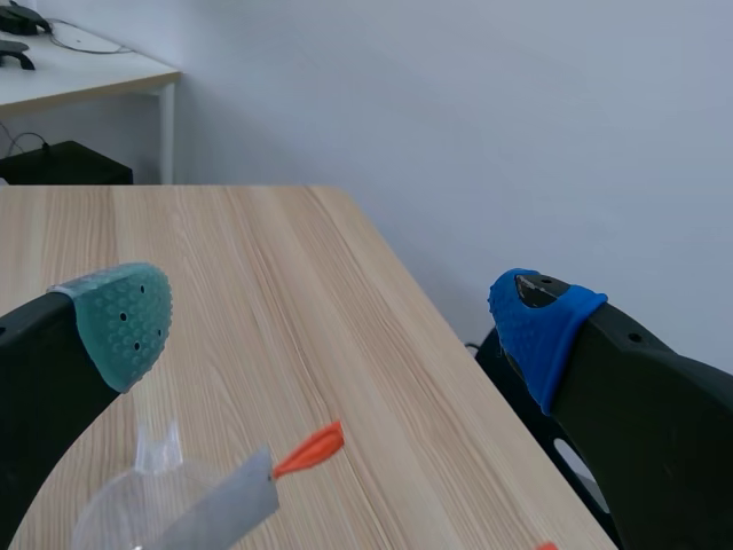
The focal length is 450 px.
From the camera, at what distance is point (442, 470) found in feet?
1.474

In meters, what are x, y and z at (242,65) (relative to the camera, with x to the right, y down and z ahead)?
(-0.347, -0.545, 1.172)

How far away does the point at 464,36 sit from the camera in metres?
0.868

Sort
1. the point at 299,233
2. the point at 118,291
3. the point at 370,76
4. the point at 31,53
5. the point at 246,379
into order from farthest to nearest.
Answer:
the point at 31,53, the point at 370,76, the point at 299,233, the point at 246,379, the point at 118,291

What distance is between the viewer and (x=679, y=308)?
0.924 m

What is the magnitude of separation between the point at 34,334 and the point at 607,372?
0.103m

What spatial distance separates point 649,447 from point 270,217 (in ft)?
2.267

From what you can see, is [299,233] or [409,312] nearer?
[409,312]

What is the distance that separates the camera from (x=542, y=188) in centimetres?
93.1

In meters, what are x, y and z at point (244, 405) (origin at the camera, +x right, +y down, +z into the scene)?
(-0.130, 0.133, 0.450)

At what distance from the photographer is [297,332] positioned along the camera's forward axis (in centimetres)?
54.3

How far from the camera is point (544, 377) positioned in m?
0.100

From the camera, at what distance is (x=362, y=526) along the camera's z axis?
38.7 centimetres

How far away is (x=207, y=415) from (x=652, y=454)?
42.6 cm

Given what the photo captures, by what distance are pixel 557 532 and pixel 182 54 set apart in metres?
1.404

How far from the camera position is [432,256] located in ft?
3.691

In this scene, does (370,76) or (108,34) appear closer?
(370,76)

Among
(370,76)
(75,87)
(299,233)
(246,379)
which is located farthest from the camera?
(75,87)

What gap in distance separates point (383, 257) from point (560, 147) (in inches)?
17.68

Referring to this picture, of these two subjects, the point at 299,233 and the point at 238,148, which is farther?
the point at 238,148

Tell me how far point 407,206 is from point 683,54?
1.969ft

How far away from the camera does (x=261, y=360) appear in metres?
0.499

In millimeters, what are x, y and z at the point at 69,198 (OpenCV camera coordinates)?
(-430, -104, 625)
